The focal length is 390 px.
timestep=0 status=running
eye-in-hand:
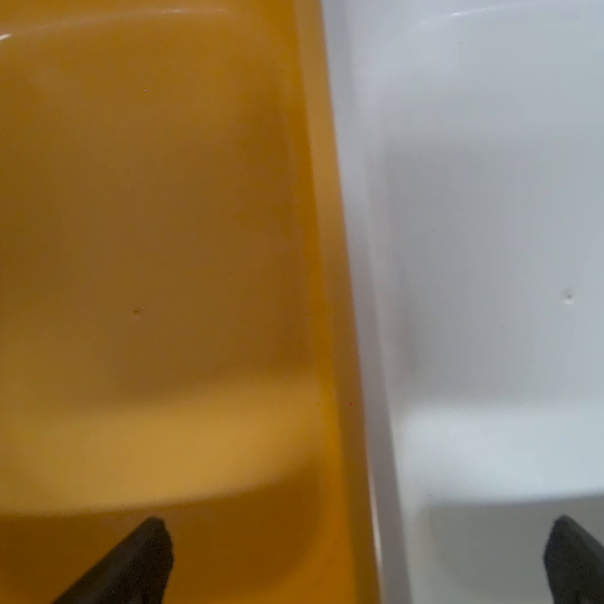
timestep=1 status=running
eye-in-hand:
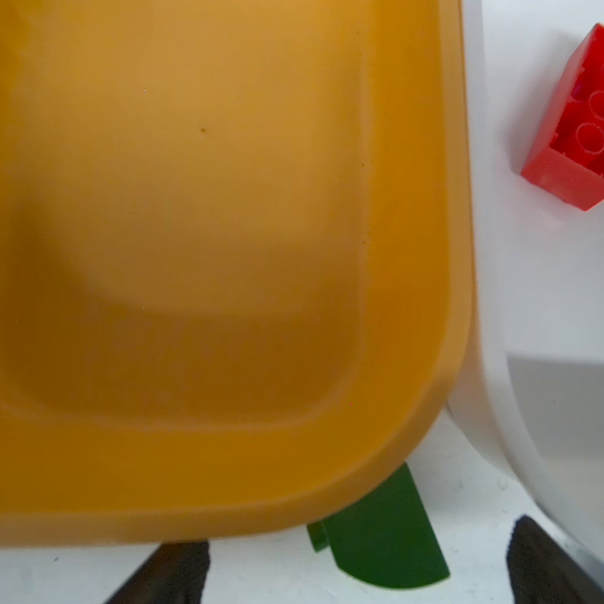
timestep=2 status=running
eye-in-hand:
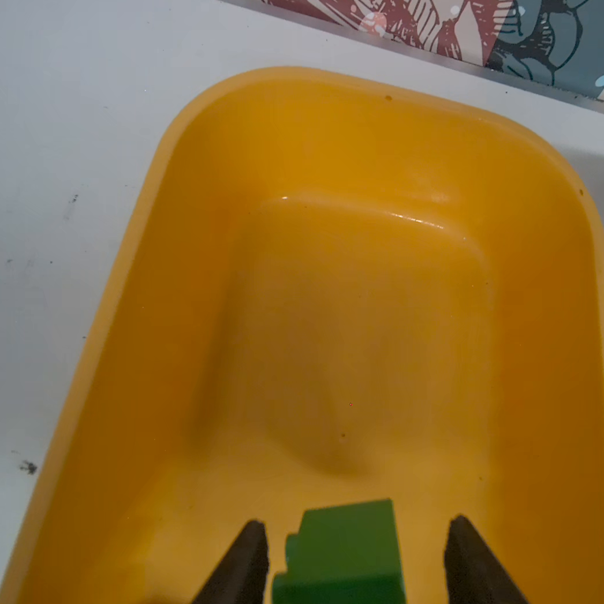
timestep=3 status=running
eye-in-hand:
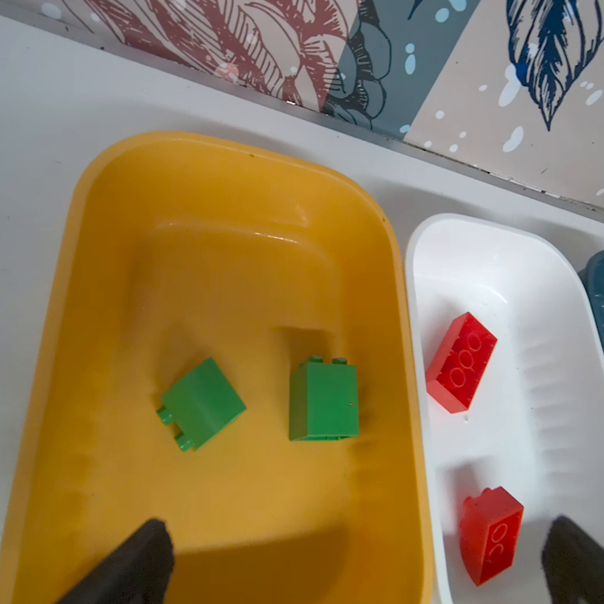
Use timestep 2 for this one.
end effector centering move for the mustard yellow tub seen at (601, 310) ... 8.7 cm to the right; 2.7 cm up
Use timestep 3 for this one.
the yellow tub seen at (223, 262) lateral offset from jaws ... 8.2 cm to the left
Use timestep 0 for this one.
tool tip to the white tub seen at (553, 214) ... 12.5 cm
